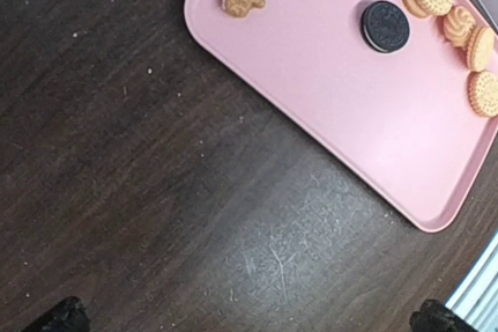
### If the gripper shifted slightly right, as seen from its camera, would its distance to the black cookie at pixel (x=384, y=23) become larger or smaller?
smaller

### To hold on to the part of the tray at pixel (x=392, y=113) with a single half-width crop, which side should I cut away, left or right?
left

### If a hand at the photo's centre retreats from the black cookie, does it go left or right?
left

